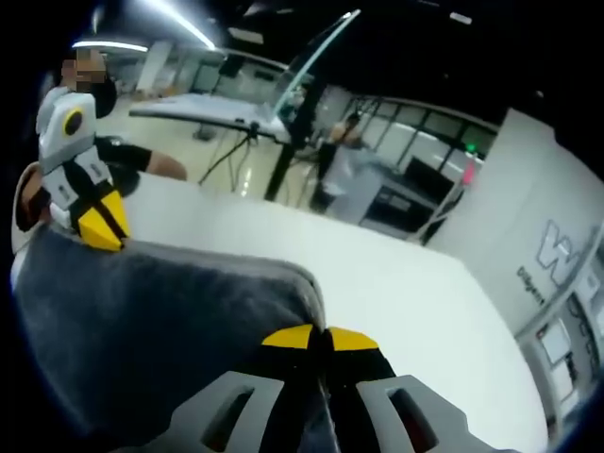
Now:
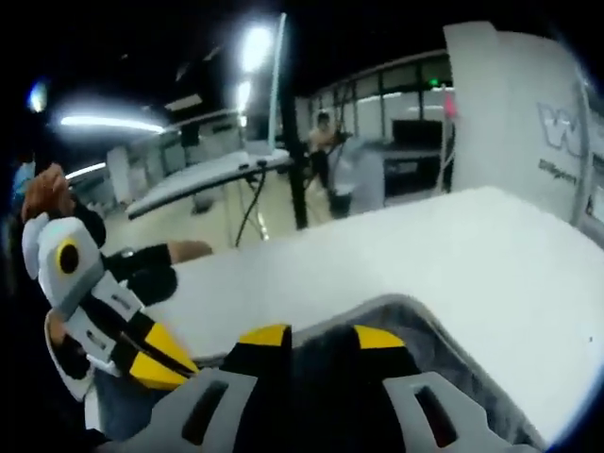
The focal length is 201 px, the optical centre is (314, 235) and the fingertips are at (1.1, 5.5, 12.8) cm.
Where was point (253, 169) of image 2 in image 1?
[247, 127]
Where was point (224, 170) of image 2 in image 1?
[225, 115]
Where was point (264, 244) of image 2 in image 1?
[227, 195]
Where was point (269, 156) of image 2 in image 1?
[265, 122]
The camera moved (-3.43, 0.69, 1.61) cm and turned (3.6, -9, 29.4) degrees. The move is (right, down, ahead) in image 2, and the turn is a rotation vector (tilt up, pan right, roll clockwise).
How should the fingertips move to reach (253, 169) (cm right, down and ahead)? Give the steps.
Same point in image 1: (247, 127)
Lens distortion: too large to triangulate
Depth by eye ≈ 25.1 cm
Right of the camera ≈ -8.3 cm
Down from the camera ≈ -8.9 cm
From the fingertips = (right, down, depth) - fingertips = (-8.3, -8.9, 25.1) - (1.1, 5.5, 12.8) = (-9.4, -14.4, 12.3) cm
Between the fingers? no
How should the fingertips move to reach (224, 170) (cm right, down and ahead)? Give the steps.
Same point in image 1: (225, 115)
Lens distortion: too large to triangulate
Depth by eye ≈ 25.7 cm
Right of the camera ≈ -13.1 cm
Down from the camera ≈ -9.4 cm
From the fingertips = (right, down, depth) - fingertips = (-13.1, -9.4, 25.7) - (1.1, 5.5, 12.8) = (-14.2, -14.9, 12.9) cm
Between the fingers? no
